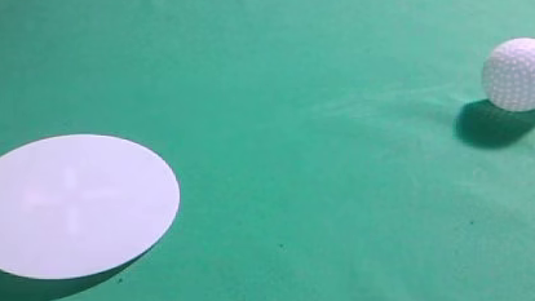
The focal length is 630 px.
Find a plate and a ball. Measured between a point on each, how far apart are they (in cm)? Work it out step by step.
Plate: pixel (69, 207), depth ≈ 34.8 cm
Ball: pixel (521, 75), depth ≈ 34.4 cm
Offset across the image ≈ 25.4 cm
Depth offset = 34.8 - 34.4 = 0.4 cm
Distance = sqrt(offset across the image^2 + depth offset^2) = sqrt(25.4^2 + 0.4^2) = 25.4 cm
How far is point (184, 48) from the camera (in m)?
0.492
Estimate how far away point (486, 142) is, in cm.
35.1
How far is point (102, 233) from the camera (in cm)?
33.0
